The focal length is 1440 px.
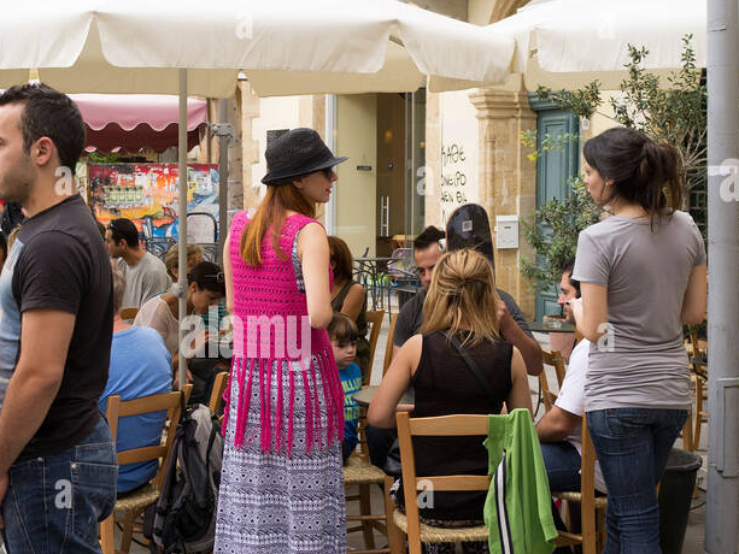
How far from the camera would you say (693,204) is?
8709mm

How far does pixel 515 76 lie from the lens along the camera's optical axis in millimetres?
8882

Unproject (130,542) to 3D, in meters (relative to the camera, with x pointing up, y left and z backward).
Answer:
(-1.20, 1.07, -6.37)

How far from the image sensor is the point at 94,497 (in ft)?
11.7

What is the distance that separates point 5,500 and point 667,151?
2.72 m

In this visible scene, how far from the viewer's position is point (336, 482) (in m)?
5.37

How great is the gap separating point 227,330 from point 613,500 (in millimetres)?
3582

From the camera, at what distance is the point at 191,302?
8.71 metres

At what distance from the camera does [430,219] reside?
18487 millimetres

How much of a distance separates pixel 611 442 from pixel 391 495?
1003 mm

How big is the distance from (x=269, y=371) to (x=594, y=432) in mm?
1183

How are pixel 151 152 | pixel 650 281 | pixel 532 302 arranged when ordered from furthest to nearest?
pixel 151 152 → pixel 532 302 → pixel 650 281

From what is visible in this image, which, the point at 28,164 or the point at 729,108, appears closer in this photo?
the point at 28,164

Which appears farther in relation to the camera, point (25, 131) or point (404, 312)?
point (404, 312)

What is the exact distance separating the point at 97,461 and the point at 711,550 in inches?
139

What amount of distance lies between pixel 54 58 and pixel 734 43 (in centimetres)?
285

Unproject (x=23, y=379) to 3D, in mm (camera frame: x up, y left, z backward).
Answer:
(-241, 816, -3342)

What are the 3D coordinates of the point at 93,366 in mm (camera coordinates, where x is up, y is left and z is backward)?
(-224, 692, -3571)

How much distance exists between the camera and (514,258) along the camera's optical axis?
16965 millimetres

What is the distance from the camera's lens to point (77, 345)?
3520mm

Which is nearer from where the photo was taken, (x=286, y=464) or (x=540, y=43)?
(x=286, y=464)

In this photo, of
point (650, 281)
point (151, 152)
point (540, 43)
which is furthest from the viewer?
point (151, 152)

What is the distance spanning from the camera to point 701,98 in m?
7.90
